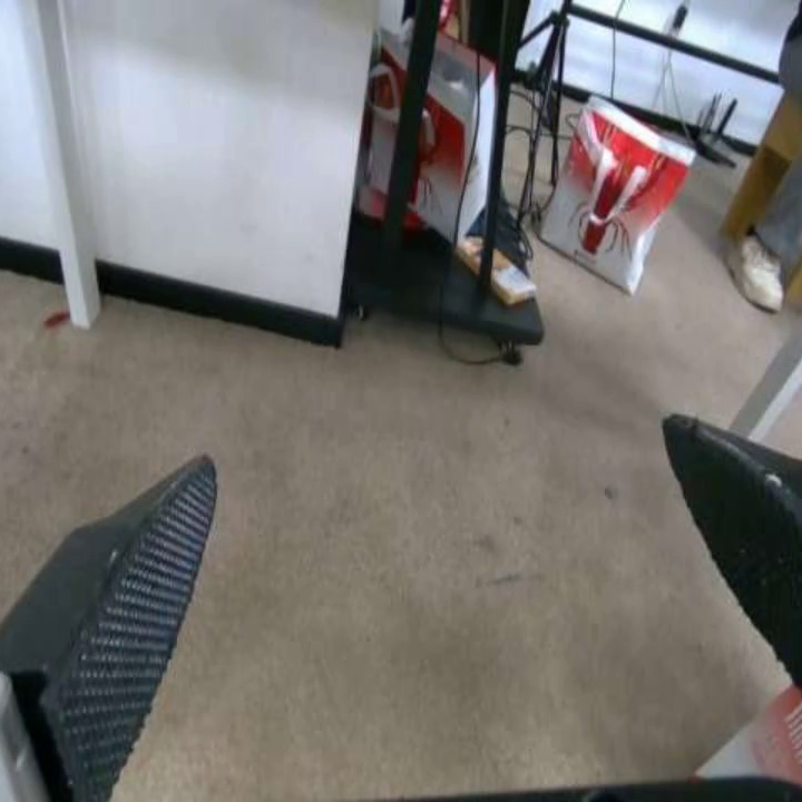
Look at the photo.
For the bag at (x=623, y=170), the width is 0.27 metres.
Judging by eye, the bag at (x=623, y=170) is 1.37 metres from the camera.
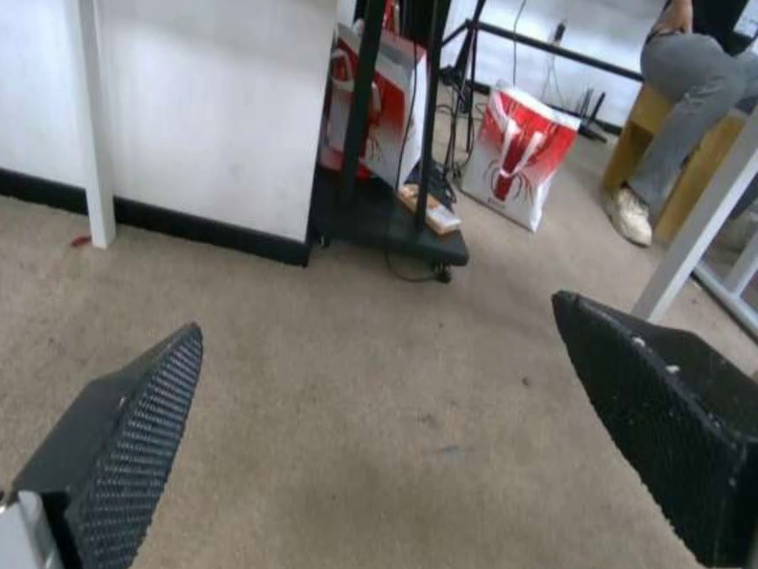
Judging by eye, the bag at (x=523, y=139) is 1.39 metres from the camera.
